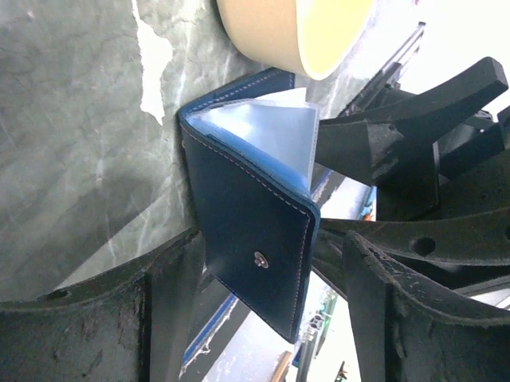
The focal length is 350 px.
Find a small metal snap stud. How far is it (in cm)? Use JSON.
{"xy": [259, 258], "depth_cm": 15.6}
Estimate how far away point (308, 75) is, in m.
0.150
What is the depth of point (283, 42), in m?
0.135
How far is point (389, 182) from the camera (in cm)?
22.2
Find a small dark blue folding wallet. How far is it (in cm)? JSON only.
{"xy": [256, 215], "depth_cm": 14.0}
